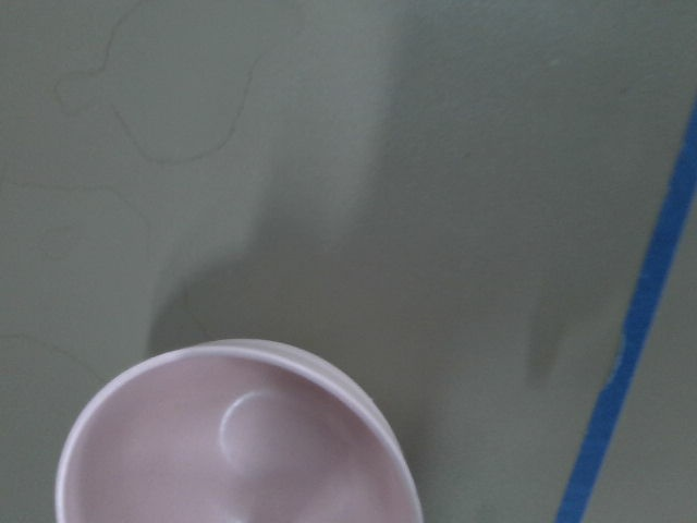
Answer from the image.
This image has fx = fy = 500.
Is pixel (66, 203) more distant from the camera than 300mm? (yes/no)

No

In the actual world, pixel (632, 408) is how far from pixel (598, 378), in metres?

0.018m

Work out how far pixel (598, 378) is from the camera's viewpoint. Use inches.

7.8in

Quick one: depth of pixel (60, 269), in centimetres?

21.7cm

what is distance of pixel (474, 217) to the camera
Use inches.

7.7in

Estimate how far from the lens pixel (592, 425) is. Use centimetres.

20.1cm

